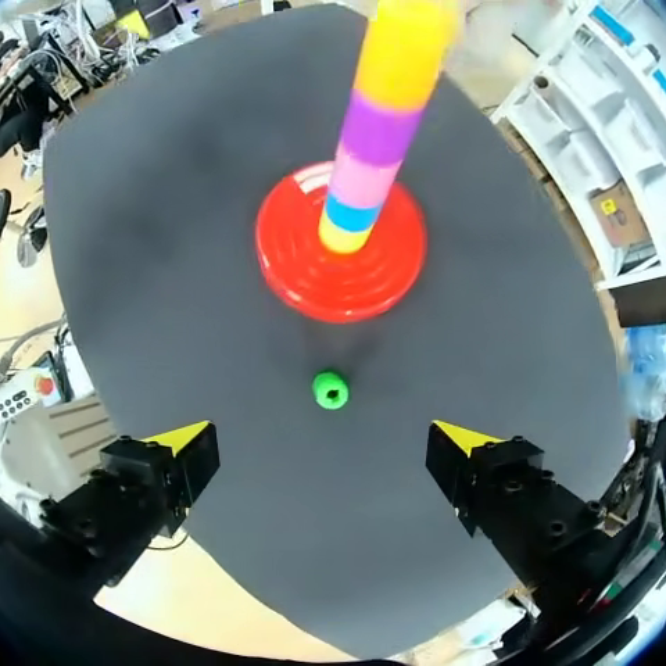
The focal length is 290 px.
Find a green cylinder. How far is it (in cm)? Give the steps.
Pixel: (332, 390)
Endpoints: (312, 390), (348, 390)
Apparent span = 348 - 312 = 36 px
Real span ~ 2.9 cm
Depth = focal length * real span / apparent span = 290 * 2.9 / 36 = 23.4 cm
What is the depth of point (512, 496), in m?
0.054
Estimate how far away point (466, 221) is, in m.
0.310
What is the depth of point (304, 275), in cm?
26.6
